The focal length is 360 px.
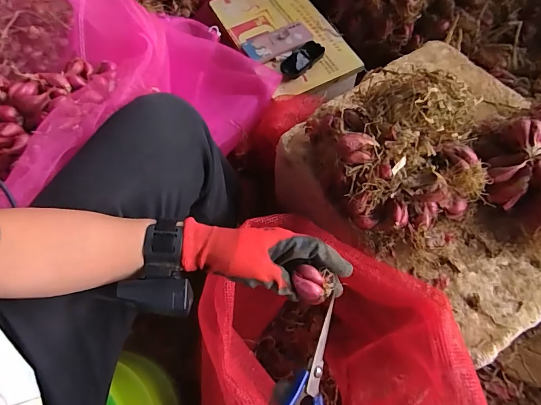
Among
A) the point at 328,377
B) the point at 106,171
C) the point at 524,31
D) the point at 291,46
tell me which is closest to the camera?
the point at 106,171

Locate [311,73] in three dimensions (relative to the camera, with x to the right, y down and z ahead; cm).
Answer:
(9.7, -30.9, 85.8)

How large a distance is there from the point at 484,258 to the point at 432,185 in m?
0.150

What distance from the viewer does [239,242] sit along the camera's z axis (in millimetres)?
366

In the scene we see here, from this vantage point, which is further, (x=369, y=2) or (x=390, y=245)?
(x=369, y=2)

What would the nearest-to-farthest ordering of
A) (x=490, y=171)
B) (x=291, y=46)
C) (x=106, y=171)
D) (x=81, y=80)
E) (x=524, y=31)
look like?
(x=106, y=171) → (x=490, y=171) → (x=81, y=80) → (x=291, y=46) → (x=524, y=31)

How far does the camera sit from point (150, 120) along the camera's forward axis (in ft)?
1.332

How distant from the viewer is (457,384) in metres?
0.388

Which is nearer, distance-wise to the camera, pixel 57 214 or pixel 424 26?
pixel 57 214

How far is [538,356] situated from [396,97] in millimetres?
665

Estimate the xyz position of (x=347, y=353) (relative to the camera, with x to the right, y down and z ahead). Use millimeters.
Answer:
(129, 255, 607)

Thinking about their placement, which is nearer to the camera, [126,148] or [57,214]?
[57,214]

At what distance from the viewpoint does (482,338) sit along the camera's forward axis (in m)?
0.478

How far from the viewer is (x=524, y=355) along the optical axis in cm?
75.7

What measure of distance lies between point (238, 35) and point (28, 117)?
57.7cm

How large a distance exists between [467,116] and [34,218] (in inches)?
20.73

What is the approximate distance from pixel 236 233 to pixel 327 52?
675 millimetres

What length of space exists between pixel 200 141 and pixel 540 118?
460 millimetres

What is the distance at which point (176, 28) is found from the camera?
784 millimetres

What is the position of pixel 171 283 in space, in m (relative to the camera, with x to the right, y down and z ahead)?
(-0.097, 0.080, 0.349)

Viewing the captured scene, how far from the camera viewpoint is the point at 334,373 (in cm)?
61.2

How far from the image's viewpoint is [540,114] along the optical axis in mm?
501

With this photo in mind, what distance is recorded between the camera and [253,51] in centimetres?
87.4
